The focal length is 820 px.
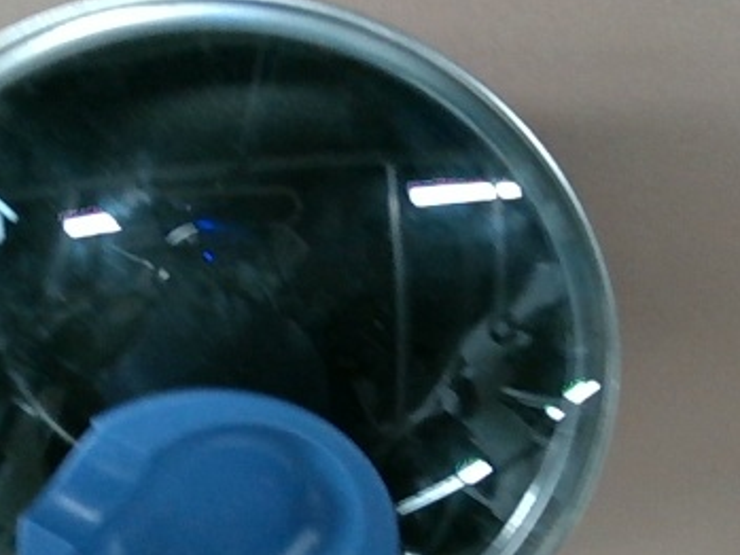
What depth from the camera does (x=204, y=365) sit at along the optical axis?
147 millimetres

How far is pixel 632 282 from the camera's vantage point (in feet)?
0.92

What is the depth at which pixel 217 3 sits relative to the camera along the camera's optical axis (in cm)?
14.7

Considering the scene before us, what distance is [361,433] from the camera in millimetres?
156

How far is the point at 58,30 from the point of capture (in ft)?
0.47

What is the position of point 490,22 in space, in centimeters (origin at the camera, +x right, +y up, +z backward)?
(3.4, 7.3, -24.7)

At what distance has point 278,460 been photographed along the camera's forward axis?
0.12 meters

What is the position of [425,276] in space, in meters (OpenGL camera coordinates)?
(0.010, 0.000, -0.159)

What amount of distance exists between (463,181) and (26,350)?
3.47 inches

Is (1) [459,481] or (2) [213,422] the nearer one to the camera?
(2) [213,422]

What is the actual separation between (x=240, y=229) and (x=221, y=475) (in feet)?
0.16

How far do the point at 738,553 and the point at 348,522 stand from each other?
259 mm

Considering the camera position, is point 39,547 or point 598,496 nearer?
point 39,547

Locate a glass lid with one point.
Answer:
(206, 195)

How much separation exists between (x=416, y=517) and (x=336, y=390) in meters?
0.03

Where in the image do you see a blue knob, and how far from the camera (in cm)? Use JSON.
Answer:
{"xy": [206, 545], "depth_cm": 11.6}

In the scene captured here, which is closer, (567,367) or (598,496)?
(567,367)

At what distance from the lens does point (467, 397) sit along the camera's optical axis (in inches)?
6.57

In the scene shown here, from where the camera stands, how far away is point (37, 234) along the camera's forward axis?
0.478 feet
